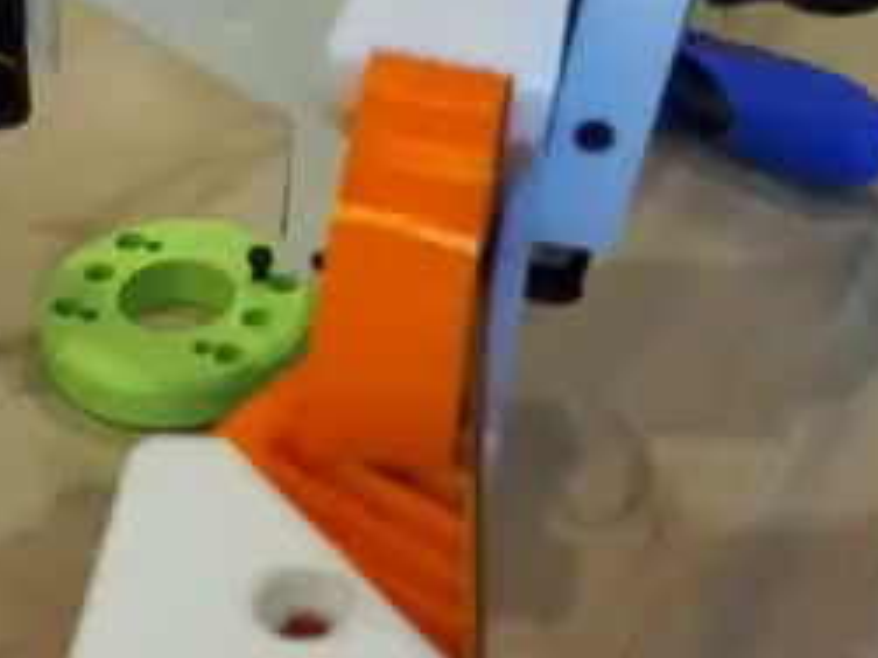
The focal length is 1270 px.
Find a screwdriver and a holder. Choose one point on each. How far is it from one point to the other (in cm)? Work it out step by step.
Screwdriver: at (788, 106), depth ≈ 51.5 cm
Holder: at (99, 355), depth ≈ 39.1 cm
Difference in the image plane ≈ 26.1 cm
Depth difference = 51.5 - 39.1 = 12.4 cm
Total distance = √(difference in the image plane² + depth difference²) = √(26.1² + 12.4²) = 28.9 cm
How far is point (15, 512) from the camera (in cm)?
36.6
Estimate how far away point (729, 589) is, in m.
0.364
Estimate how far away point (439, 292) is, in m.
0.150
